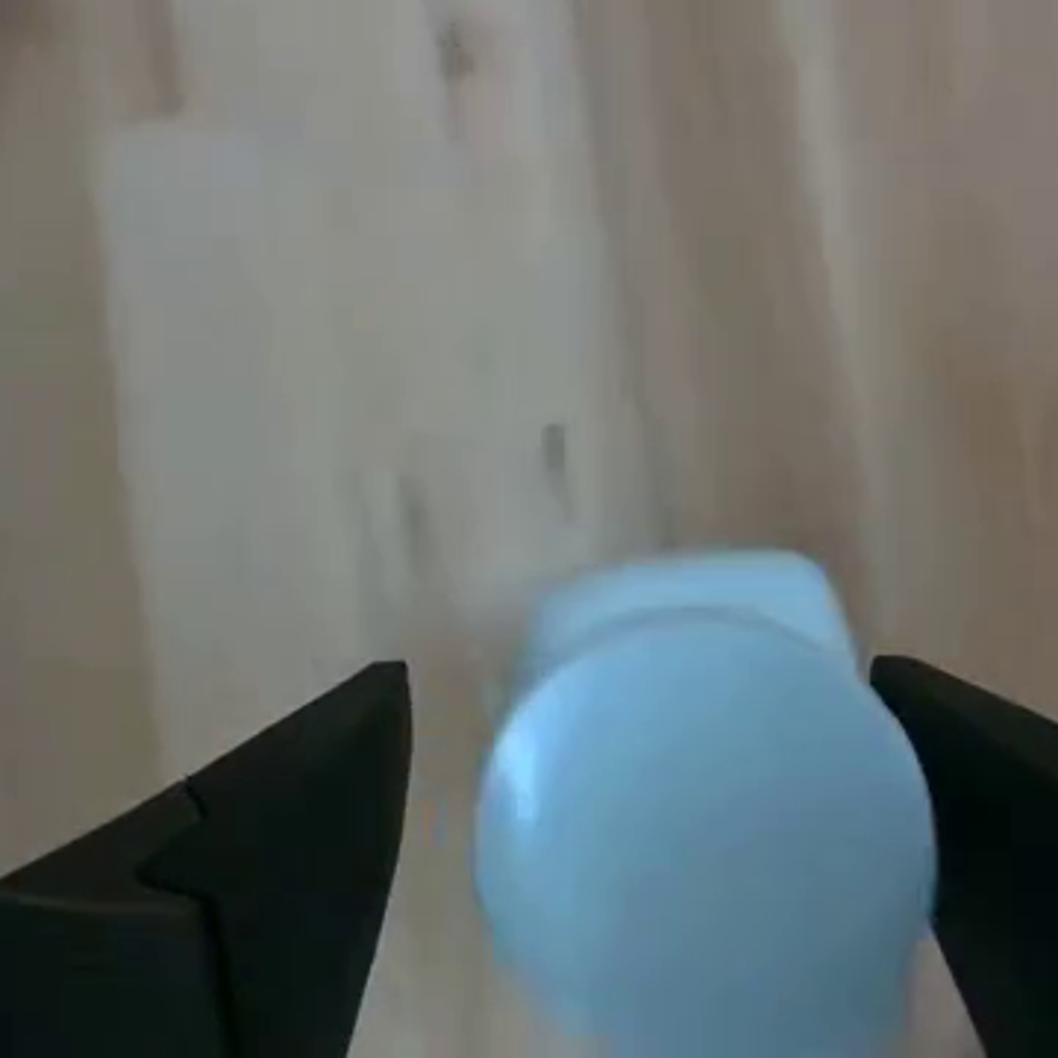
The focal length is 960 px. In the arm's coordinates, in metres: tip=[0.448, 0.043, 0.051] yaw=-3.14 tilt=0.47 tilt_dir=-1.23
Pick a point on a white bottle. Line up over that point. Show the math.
White bottle: pixel (703, 794)
Spot straight below the gripper: (637, 704)
Offset right in the image: about 0.008 m
Offset up in the image: about -0.005 m
Image right, in the arm's axes = (cos(yaw), sin(yaw)) = (cos(-3.14), sin(-3.14)) = (-1.000, -0.002)
Image up, in the arm's axes = (-sin(yaw), cos(yaw)) = (0.002, -1.000)
Move = offset right * image right + offset up * image up = 0.008 * (-1.000, -0.002) + (-0.005) * (0.002, -1.000) = (-0.008, 0.005) m
New position = tip + move = (0.448, 0.043) + (-0.008, 0.005) = (0.440, 0.048) m
Distance to move = sqrt((-0.008)^2 + 0.005^2) = 0.009 m
Lined up before the move (within 0.02 m)? 0.009 < 0.02, so yes
